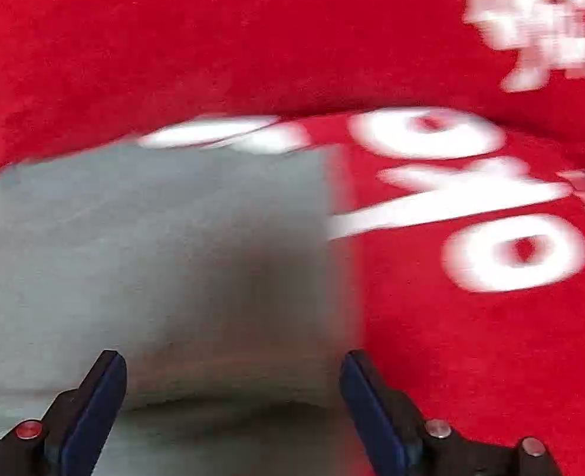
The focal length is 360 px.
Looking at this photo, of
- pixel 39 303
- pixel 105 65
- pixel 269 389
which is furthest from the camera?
pixel 105 65

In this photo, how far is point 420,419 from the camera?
0.080m

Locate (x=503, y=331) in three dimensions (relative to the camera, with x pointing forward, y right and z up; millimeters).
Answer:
(174, 121, -49)

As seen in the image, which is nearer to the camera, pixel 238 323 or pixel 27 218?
pixel 238 323

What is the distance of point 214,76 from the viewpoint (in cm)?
24.5

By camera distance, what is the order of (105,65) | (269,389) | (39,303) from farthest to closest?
(105,65) → (39,303) → (269,389)

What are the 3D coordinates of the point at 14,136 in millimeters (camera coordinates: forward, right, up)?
(250, -247, 100)

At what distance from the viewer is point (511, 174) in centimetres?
26.7

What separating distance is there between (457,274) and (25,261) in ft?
0.923

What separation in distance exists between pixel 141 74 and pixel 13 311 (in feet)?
0.621

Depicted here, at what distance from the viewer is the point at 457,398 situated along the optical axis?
152 mm

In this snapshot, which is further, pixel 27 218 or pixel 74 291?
pixel 27 218

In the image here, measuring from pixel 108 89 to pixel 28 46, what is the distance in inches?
3.10

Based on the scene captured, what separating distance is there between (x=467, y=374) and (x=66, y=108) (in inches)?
13.15

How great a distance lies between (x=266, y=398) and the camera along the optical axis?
14.9cm

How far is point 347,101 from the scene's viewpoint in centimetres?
27.4

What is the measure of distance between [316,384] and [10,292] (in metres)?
0.198

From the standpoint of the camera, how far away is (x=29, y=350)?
0.155 meters

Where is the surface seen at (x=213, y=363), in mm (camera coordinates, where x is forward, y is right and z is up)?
(158, -36, -58)

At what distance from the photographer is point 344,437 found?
13.9 centimetres

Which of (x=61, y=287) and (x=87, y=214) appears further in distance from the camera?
(x=87, y=214)

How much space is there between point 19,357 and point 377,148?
0.279 meters

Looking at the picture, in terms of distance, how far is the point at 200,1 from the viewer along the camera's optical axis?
0.656 ft
